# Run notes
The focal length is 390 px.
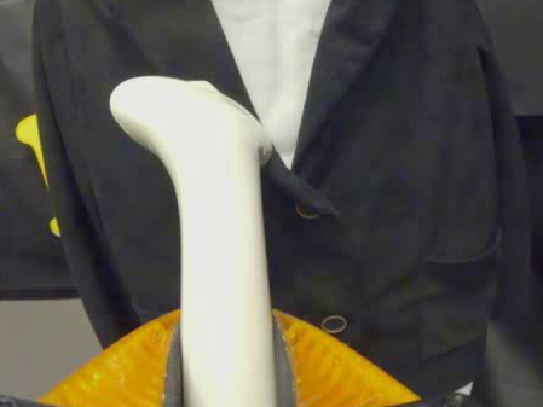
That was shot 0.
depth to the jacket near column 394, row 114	30 centimetres.
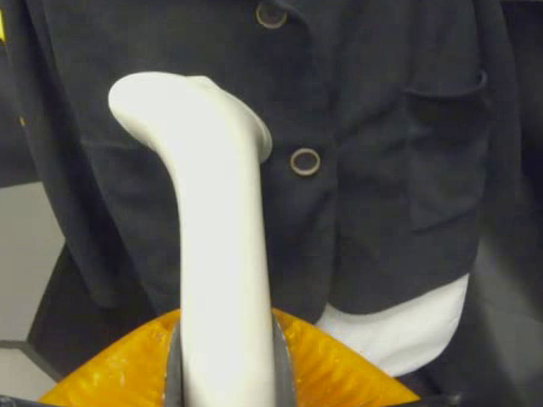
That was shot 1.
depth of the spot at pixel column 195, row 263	13 centimetres.
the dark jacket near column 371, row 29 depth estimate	26 centimetres.
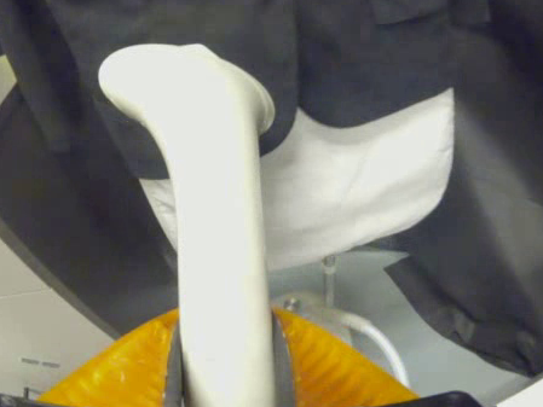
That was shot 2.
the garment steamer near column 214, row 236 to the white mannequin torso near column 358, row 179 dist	27 centimetres.
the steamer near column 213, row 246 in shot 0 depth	13 centimetres.
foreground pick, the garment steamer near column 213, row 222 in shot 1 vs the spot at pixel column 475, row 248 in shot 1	The garment steamer near column 213, row 222 in shot 1.
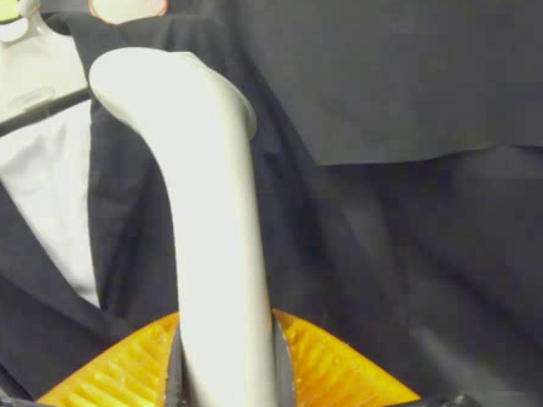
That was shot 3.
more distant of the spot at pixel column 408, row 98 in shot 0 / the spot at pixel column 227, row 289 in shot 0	The spot at pixel column 408, row 98 in shot 0.
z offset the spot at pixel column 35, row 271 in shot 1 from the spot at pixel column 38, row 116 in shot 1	4 centimetres.
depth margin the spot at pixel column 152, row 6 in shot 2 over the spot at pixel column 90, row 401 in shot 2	15 centimetres.
